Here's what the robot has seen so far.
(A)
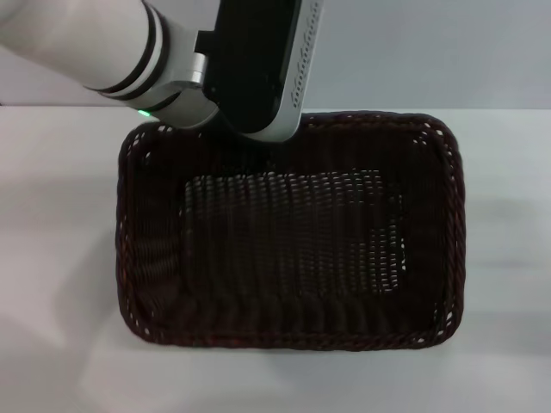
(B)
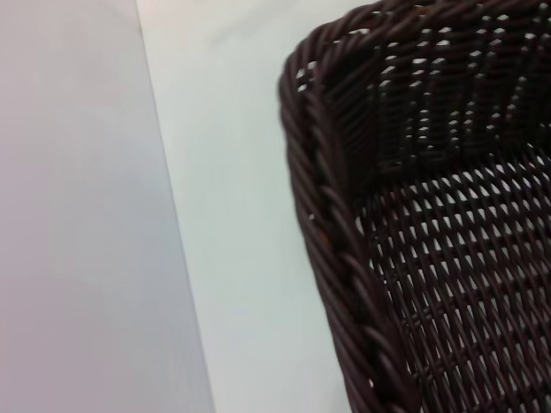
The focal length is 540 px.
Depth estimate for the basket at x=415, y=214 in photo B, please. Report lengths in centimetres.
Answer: 41.4
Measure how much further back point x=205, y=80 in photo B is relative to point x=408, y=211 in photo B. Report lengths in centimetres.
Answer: 10.2
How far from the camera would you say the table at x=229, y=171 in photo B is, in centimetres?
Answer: 47.0
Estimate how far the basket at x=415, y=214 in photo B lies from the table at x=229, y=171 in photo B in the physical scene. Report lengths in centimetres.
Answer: 16.2
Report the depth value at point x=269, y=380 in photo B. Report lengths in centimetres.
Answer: 41.6
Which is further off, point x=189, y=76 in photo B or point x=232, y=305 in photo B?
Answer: point x=189, y=76 in photo B
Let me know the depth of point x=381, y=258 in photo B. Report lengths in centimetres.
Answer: 40.7
